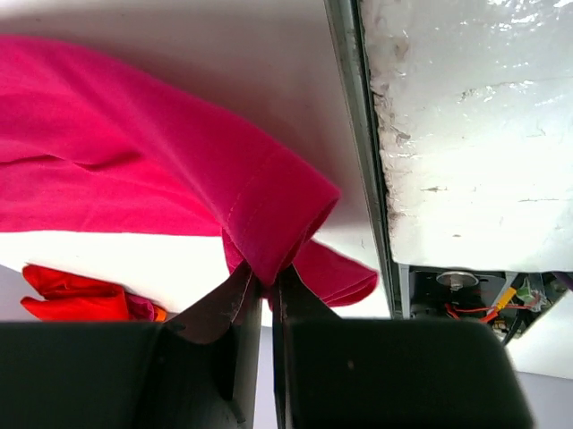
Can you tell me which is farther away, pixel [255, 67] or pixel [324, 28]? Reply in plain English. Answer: Pixel [255, 67] is farther.
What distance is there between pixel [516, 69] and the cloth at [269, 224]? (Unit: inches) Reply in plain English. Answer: About 4.2 inches, straight-line.
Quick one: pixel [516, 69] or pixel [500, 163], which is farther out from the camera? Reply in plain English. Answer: Pixel [500, 163].
